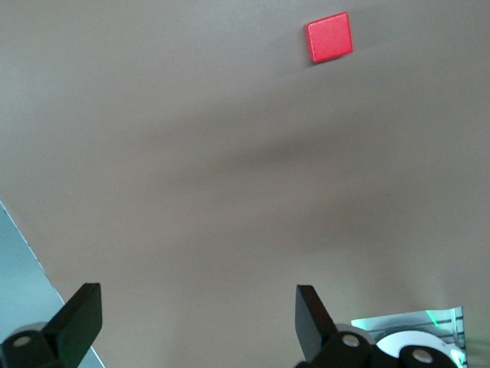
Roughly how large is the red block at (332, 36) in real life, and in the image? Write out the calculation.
Actual size ≈ 5.2 cm
Edges: (307, 43), (350, 32)
Size in the image = sqrt((350 - 307)^2 + (43 - 32)^2) = 44 px
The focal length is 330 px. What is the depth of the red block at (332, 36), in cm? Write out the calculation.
Distance = focal length * actual size / size in the image = 330 * 5.2 / 44 = 39.0 cm
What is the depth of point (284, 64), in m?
0.47
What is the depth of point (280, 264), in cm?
60.4
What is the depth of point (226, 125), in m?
0.52
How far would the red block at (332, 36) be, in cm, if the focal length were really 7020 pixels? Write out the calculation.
Distance = focal length * actual size / size in the image = 7020 * 5.2 / 44 = 829.6 cm
